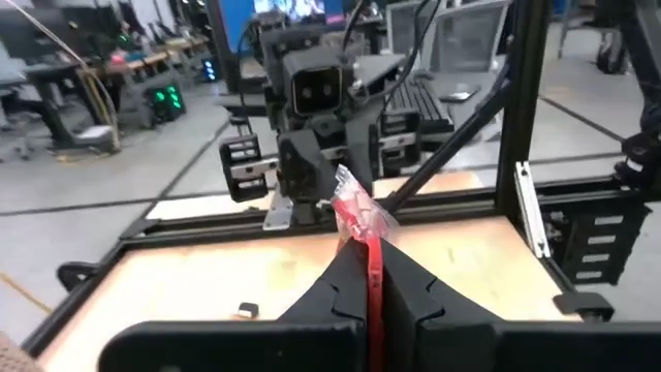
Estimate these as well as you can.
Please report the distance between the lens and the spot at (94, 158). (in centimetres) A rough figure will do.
Looks like 366 cm.
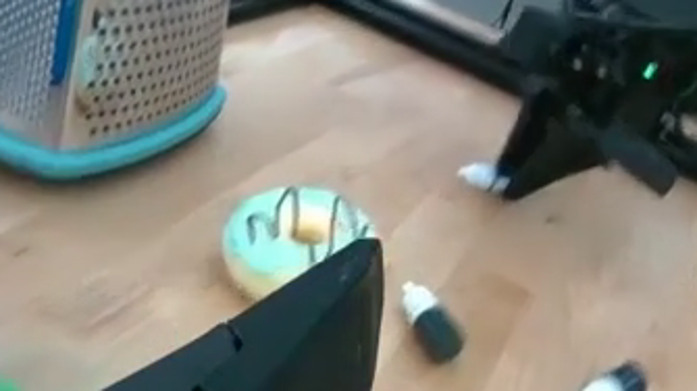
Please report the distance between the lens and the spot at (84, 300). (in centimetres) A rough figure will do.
Looks like 34 cm.
